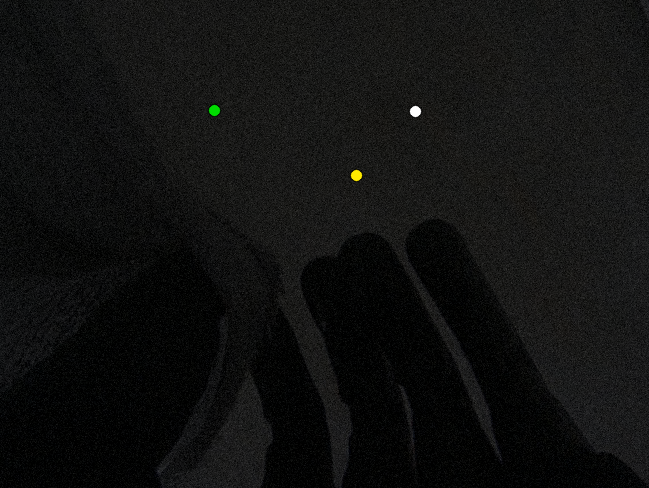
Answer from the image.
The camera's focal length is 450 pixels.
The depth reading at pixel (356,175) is 22.2 inches.
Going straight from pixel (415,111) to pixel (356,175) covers 4.1 inches.
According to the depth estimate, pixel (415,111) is 21.5 inches from the camera.
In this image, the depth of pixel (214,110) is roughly 21.2 inches.
